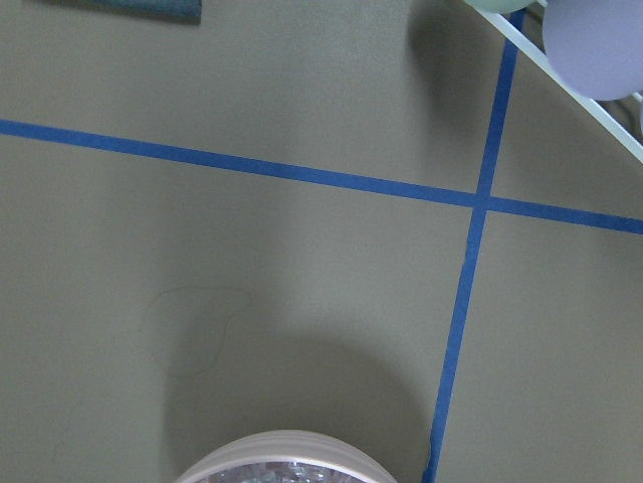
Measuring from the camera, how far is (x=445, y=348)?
33.9 cm

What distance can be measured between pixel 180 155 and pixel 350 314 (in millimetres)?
166

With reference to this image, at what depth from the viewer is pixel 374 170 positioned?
12.90 inches

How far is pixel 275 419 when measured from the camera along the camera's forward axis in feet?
1.13

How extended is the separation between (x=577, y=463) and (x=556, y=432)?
0.03 m

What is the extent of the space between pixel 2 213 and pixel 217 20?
207 millimetres

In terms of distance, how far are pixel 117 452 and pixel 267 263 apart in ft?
0.61

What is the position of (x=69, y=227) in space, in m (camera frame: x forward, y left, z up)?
(0.335, 0.182, 0.009)

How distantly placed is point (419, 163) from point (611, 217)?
14.2 cm

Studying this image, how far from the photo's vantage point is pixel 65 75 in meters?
0.32

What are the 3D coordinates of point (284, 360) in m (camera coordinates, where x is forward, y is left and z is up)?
(0.341, 0.028, -0.089)

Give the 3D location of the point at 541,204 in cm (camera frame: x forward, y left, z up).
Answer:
(32.8, -15.4, 2.5)

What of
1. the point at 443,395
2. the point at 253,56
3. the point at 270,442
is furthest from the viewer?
the point at 443,395

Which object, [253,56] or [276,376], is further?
[276,376]

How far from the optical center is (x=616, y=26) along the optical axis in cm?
22.2

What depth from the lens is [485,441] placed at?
13.58 inches

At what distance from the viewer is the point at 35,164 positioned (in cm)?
33.1

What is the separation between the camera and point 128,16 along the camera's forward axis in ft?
1.05

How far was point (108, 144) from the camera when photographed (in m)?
0.33

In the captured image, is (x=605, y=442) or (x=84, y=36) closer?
(x=84, y=36)

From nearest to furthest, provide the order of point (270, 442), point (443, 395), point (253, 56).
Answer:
point (270, 442), point (253, 56), point (443, 395)

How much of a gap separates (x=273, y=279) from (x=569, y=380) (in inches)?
8.99

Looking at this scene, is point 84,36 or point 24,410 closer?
point 84,36
